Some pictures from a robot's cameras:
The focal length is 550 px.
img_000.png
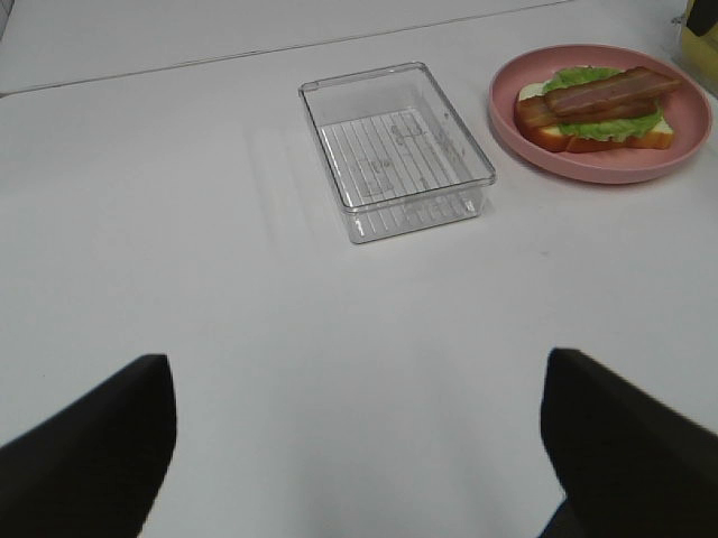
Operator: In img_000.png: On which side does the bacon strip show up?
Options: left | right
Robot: right
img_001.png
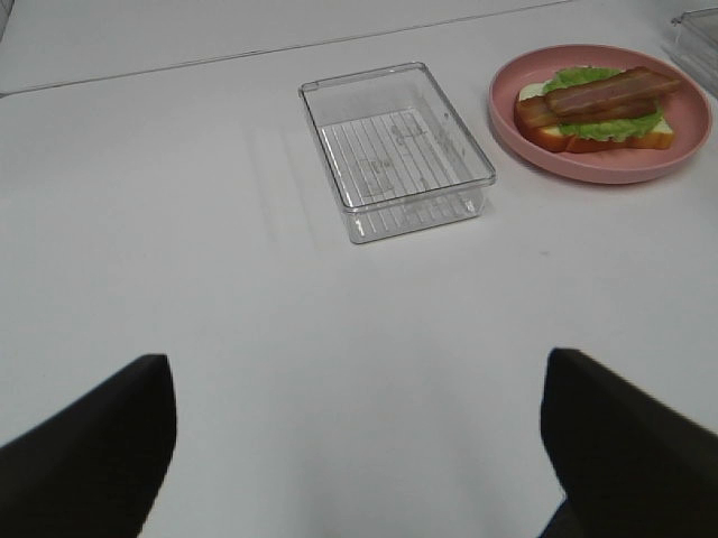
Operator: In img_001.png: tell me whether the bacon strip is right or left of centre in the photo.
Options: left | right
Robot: right
